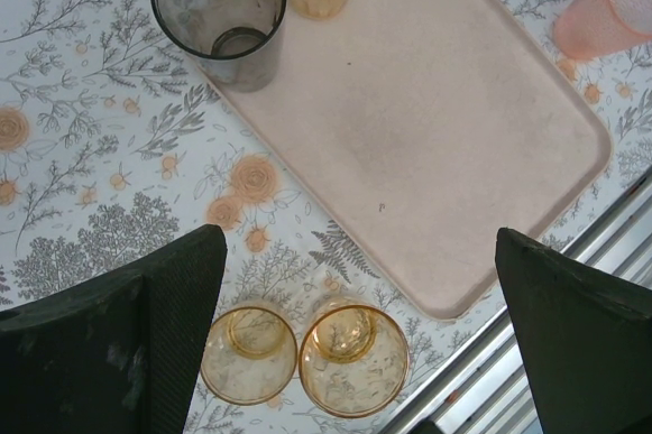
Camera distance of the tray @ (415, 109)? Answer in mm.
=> 431 mm
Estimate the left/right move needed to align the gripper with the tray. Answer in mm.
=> right by 55 mm
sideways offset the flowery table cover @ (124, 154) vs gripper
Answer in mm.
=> left by 213 mm
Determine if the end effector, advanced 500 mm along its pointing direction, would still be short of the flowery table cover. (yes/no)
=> no
